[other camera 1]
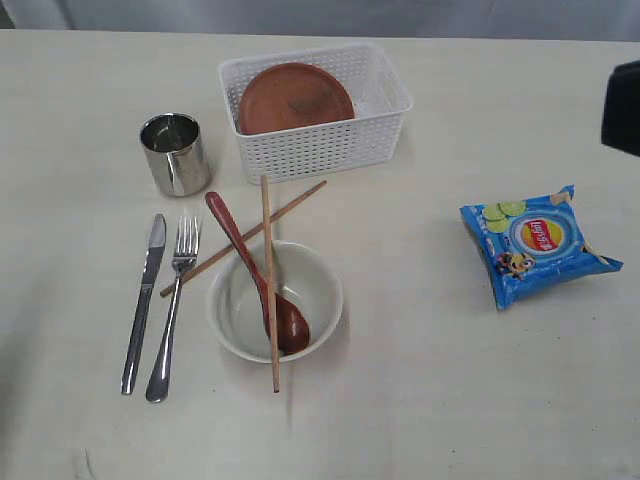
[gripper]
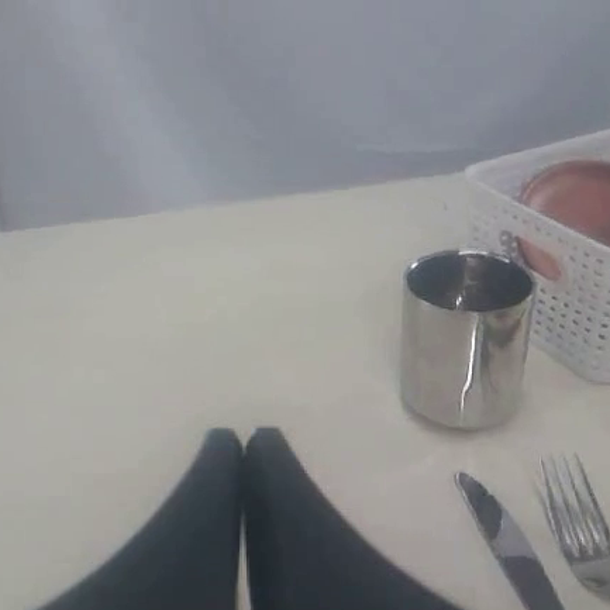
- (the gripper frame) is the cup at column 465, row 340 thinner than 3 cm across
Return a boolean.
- false
